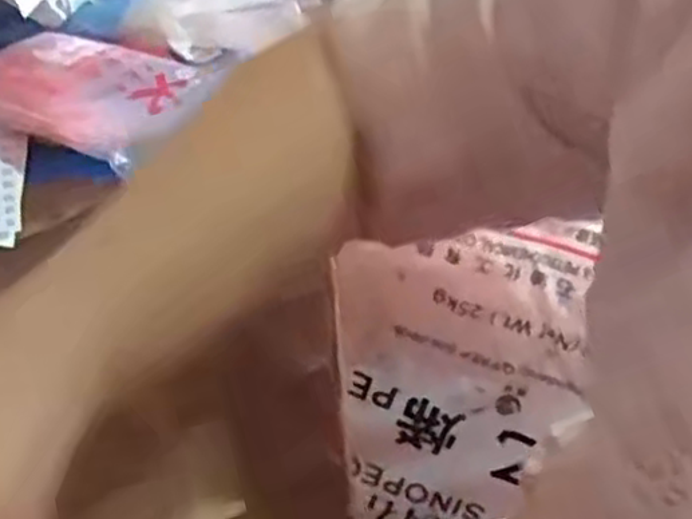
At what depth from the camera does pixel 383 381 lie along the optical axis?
68.9cm

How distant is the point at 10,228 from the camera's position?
434 mm

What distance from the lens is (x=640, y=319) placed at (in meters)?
0.24

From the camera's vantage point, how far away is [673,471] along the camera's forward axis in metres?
0.24

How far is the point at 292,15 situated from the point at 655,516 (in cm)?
40.5

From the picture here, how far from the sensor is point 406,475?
71.4cm

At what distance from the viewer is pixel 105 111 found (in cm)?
45.8

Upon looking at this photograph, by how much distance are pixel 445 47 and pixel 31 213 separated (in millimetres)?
261

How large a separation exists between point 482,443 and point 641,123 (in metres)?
0.50

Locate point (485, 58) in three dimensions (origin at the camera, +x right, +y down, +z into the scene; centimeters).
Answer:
(3.8, -5.6, 26.4)

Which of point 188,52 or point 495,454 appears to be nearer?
point 188,52

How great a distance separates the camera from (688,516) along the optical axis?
0.24 meters

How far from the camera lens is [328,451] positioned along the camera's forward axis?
1.127 ft

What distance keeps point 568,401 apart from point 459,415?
7.8 centimetres

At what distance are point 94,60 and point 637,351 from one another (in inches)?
13.33

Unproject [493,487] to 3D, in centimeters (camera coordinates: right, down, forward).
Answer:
(11.0, 17.6, 70.2)

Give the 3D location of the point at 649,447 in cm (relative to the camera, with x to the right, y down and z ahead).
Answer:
(7.6, 4.8, 24.0)

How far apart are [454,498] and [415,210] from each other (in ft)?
1.49

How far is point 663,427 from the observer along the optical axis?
0.23 metres
